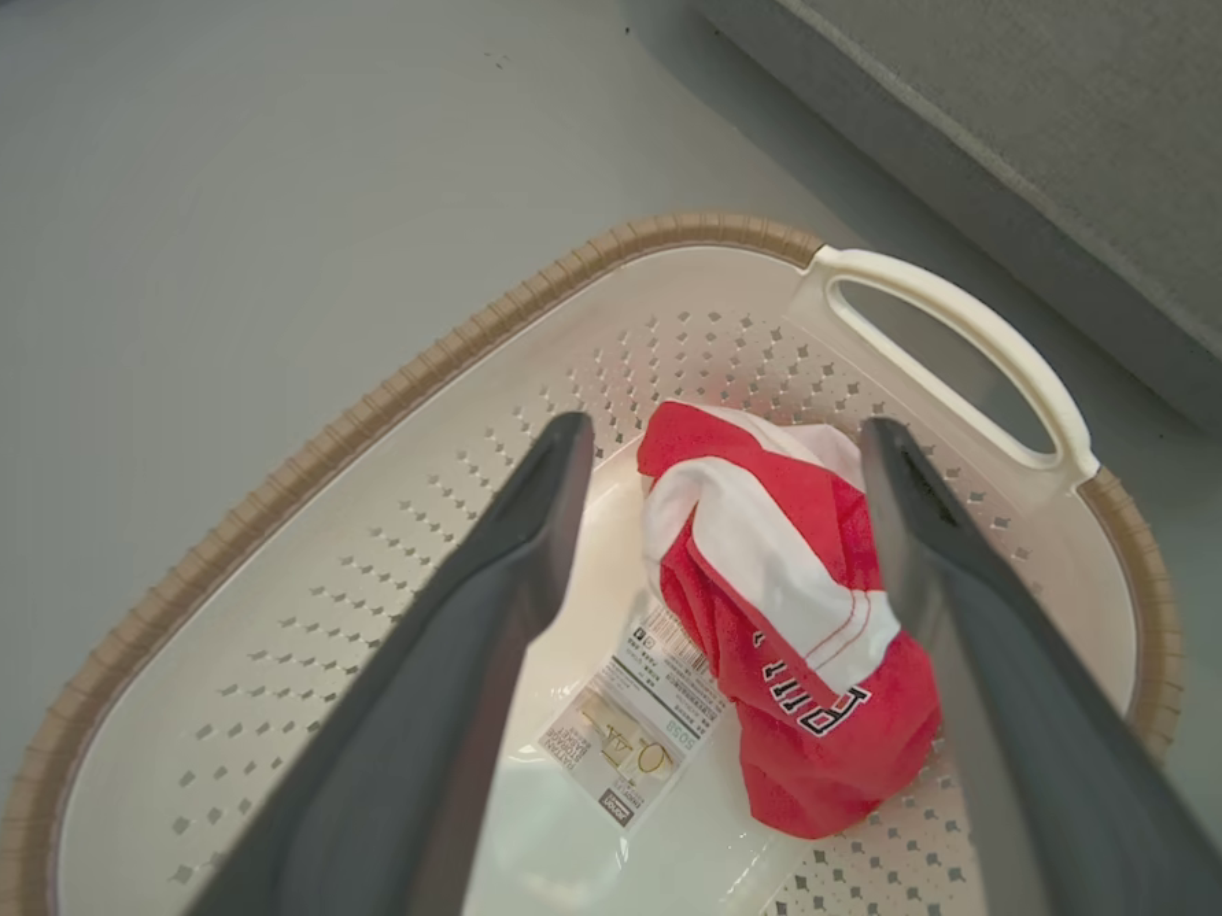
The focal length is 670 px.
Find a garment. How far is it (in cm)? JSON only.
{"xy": [787, 599], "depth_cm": 22.9}
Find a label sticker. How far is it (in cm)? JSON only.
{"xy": [634, 723], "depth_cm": 30.5}
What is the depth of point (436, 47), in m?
0.448
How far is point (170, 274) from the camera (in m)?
0.367
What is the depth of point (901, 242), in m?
0.420
